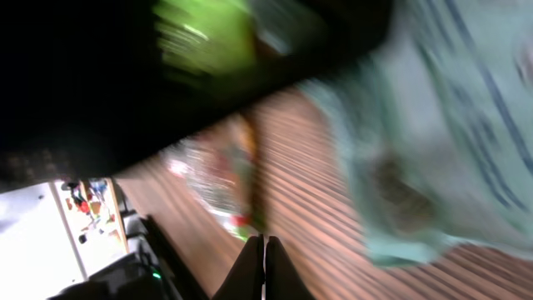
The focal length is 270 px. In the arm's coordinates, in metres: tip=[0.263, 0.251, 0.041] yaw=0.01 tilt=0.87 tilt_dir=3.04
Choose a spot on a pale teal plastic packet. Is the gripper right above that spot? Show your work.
Pale teal plastic packet: pixel (426, 107)
Going straight down, the gripper lands at: (345, 202)
Offset right in the image ~ 0.026 m
Offset up in the image ~ 0.048 m
Image right, in the arm's axes = (cos(yaw), sin(yaw)) = (cos(0.01), sin(0.01)) = (1.000, 0.010)
Image up, in the arm's axes = (-sin(yaw), cos(yaw)) = (-0.010, 1.000)
Move = offset right * image right + offset up * image up = 0.026 * (1.000, 0.010) + 0.048 * (-0.010, 1.000) = (0.026, 0.048) m
New position = tip + move = (0.263, 0.251) + (0.026, 0.048) = (0.289, 0.299) m
Length of the move = sqrt(0.026**2 + 0.048**2) = 0.055 m
Lined up (within 0.02 m)? 0.055 >= 0.02, so no
